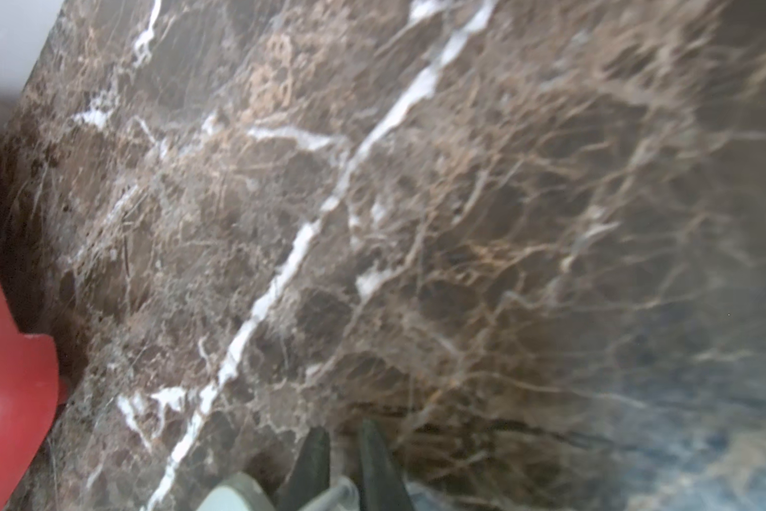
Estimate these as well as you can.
For alignment with the marble at [434, 190], the direction of travel is right.
Seen from the wrist camera, the marble at [434, 190] sits off the gripper axis vertically, at 6.0 centimetres up.
The approach-axis offset between the TCP and the marble at [434, 190] is 2.5 centimetres.
